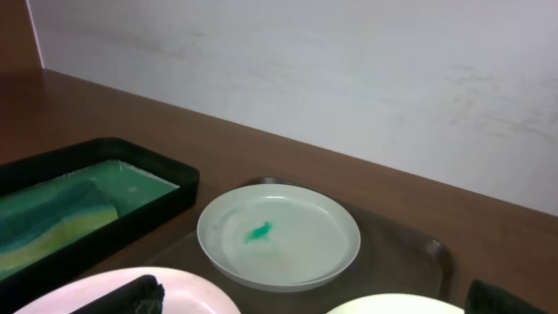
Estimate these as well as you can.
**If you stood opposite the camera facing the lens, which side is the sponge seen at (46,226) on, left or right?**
right

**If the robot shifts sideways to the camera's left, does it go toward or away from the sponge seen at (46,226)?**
toward

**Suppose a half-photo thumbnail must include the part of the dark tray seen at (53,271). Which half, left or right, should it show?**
left

